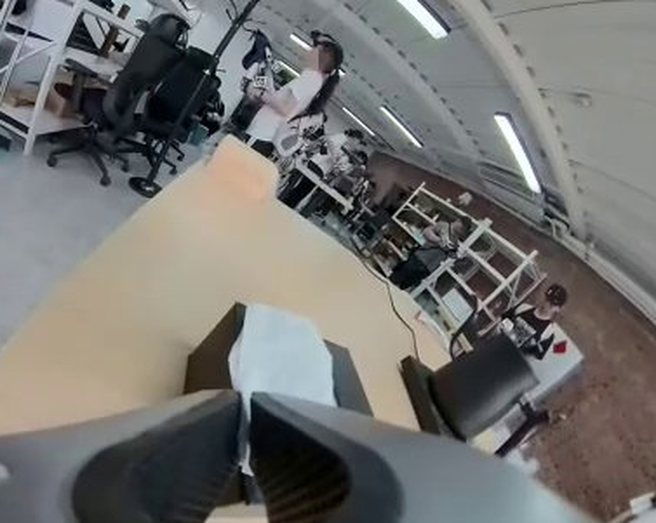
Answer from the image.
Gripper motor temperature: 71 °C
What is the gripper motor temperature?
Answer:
71 °C
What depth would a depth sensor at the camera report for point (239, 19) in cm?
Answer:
121.0
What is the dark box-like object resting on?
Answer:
It is resting on the pale tabletop.
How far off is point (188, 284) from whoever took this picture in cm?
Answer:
23.9
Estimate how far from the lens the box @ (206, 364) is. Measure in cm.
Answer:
14.6
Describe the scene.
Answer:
A gripper is held over a pale tabletop, with a dark box-like object and white sheet of material between its fingers. Behind it is a large workspace with office chairs, white-framed shelving and several people. Long lights run along the pale curved ceiling.
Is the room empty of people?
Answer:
No, several people are there.
